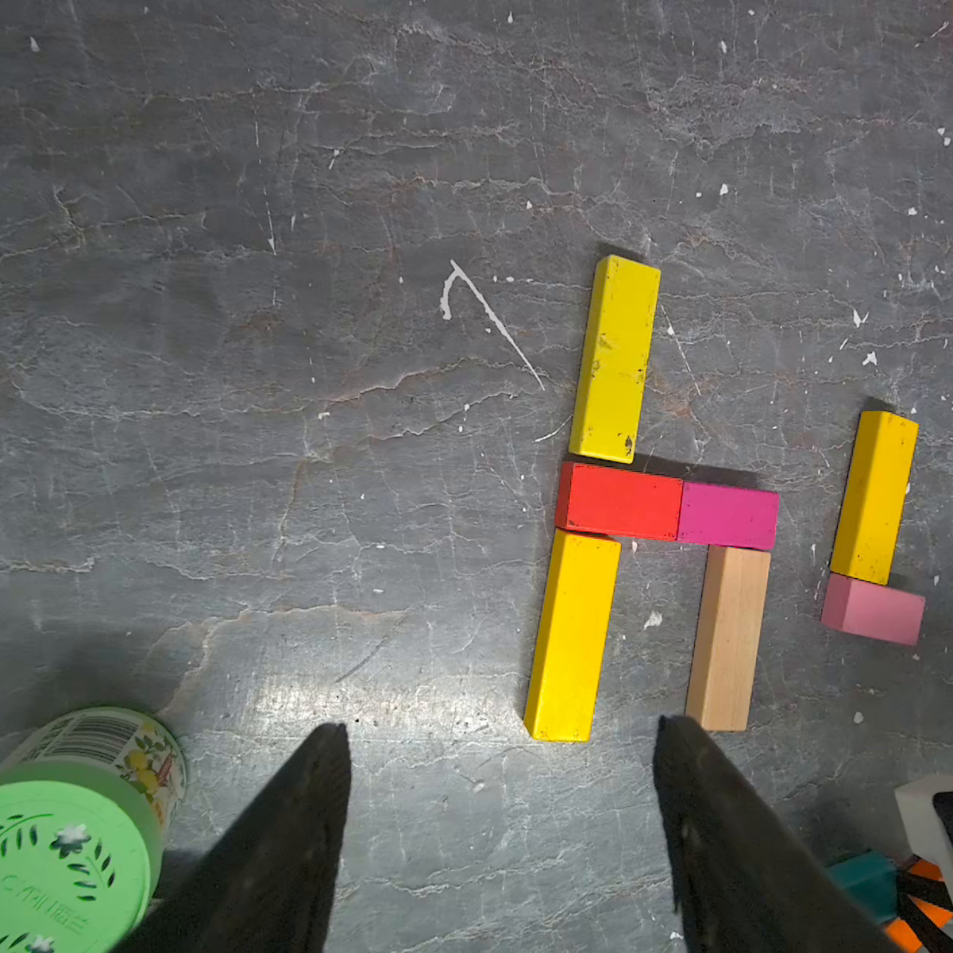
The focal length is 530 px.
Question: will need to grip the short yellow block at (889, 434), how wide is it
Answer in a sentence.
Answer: The width across the short yellow block at (889, 434) works out to 1.3in.

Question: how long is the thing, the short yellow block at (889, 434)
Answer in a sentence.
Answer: The longest visible dimension of the short yellow block at (889, 434) is 3.5in.

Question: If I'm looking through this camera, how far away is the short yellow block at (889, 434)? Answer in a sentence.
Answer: In camera coordinates, the short yellow block at (889, 434) has a depth of 11.9in.

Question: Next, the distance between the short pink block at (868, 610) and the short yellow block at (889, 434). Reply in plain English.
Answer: Straight-line distance, the short pink block at (868, 610) to the short yellow block at (889, 434): 3.7in.

